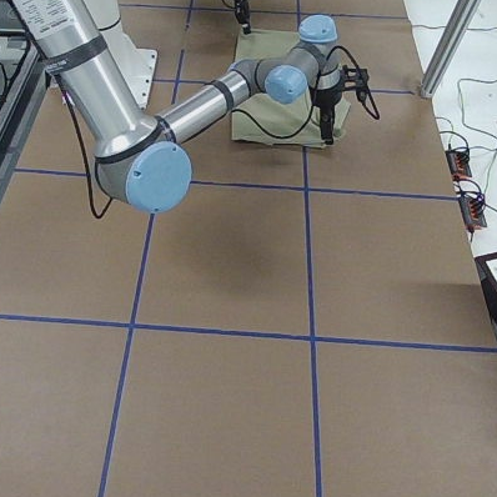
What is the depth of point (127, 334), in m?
1.008
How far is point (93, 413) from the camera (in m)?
0.916
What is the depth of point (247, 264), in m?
1.108
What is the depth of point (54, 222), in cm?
117.2
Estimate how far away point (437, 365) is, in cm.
97.3
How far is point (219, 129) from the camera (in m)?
1.356
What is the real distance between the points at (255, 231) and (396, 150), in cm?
49.5
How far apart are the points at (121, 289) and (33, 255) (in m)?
0.242
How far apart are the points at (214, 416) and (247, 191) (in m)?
0.554
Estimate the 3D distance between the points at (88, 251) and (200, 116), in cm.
44.8
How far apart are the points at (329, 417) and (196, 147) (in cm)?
75.4
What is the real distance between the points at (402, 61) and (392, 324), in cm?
92.1
